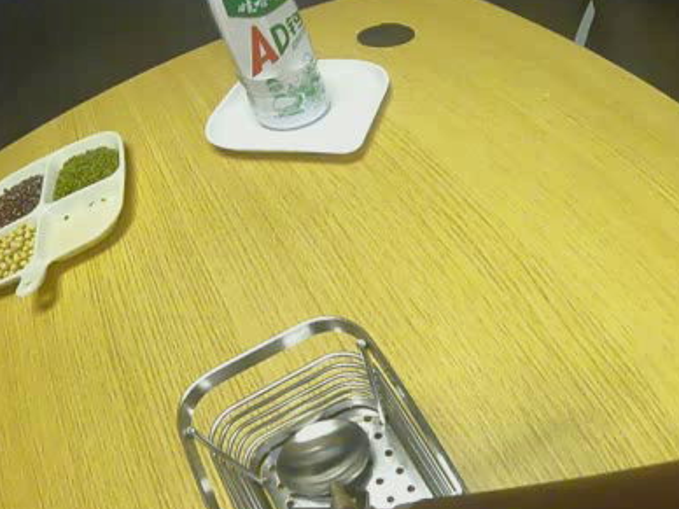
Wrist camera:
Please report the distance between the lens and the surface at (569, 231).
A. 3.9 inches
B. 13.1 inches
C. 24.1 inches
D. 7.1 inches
B
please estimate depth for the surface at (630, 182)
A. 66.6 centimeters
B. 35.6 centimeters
B
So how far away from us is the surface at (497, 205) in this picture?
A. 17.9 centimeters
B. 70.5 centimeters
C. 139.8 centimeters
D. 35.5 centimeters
D
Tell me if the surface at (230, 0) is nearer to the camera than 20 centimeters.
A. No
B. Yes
A
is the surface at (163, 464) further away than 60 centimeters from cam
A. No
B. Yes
A
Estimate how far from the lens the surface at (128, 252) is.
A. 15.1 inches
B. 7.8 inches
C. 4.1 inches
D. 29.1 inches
A
